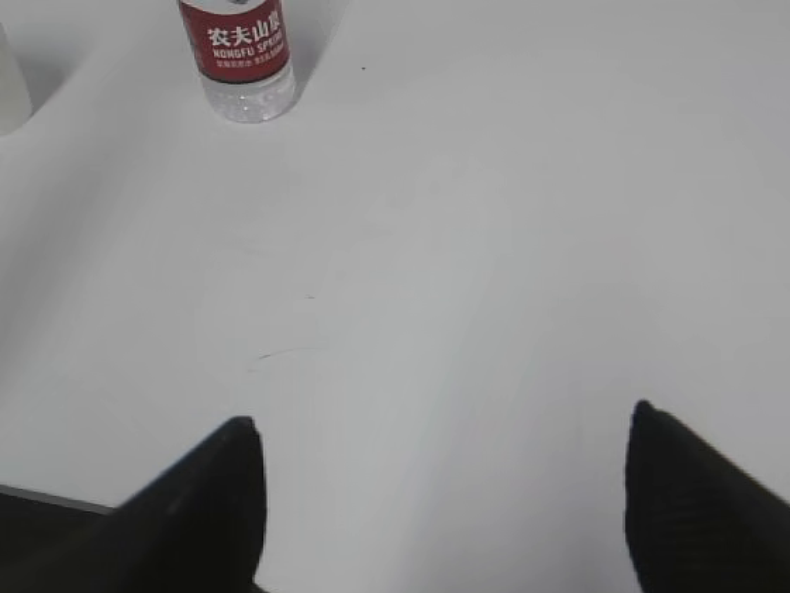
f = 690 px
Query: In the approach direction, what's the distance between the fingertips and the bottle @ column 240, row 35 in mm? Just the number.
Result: 364
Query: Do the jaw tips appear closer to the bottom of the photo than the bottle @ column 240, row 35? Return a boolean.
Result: True
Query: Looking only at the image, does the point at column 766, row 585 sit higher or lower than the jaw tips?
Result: Lower
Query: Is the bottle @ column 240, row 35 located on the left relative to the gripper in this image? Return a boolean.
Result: True
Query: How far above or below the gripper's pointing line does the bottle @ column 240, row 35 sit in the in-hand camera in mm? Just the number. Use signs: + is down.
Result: -51
